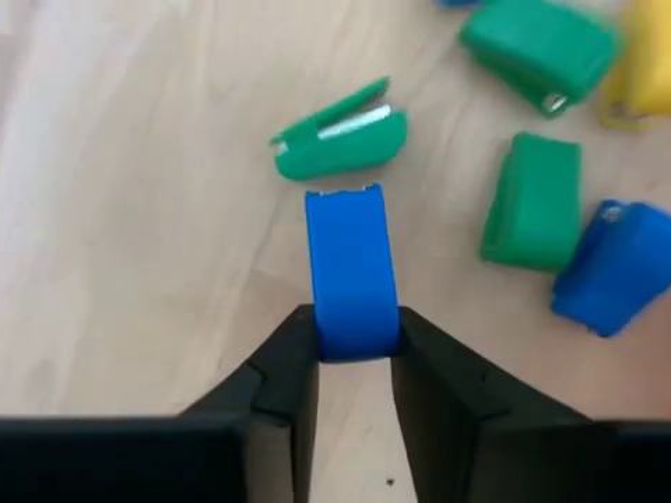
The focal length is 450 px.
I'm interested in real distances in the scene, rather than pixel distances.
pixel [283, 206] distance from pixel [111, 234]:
58 millimeters
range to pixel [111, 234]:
147 millimeters
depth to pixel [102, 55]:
140 millimeters
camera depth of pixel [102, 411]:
154 millimeters
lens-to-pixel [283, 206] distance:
145 millimeters
